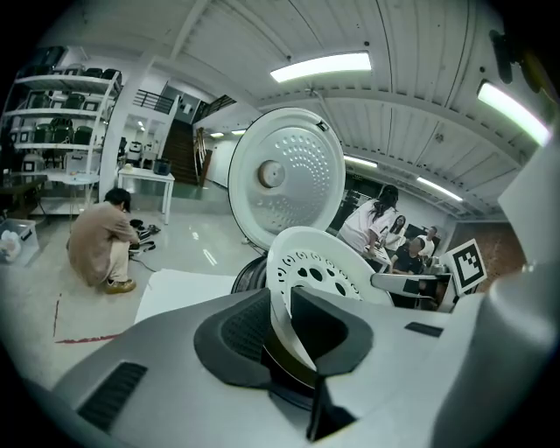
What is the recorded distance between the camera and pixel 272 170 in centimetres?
19.2

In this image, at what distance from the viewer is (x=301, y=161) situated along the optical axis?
22.4 centimetres

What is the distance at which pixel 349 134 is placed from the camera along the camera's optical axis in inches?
99.42

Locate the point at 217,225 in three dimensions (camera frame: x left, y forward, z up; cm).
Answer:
(125.8, 246.5, -3.2)

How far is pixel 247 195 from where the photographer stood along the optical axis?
0.612ft

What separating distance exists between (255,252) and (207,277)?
1.753 m

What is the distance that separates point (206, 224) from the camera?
231.7 cm

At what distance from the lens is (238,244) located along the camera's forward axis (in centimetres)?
213.0

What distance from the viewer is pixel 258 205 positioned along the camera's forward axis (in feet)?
0.679

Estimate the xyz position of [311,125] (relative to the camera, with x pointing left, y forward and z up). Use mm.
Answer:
(-53, 199, 174)

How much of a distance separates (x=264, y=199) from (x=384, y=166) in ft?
14.141

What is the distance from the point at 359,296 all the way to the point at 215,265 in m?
1.645

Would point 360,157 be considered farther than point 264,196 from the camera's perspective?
Yes

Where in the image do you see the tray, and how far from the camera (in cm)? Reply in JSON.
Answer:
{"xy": [315, 270], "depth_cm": 17.3}

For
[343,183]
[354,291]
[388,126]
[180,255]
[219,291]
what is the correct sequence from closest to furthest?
[354,291]
[343,183]
[219,291]
[180,255]
[388,126]

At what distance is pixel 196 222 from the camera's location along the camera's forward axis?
221.4 centimetres

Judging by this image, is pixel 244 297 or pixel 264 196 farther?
pixel 264 196

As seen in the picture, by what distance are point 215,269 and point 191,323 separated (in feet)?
5.297
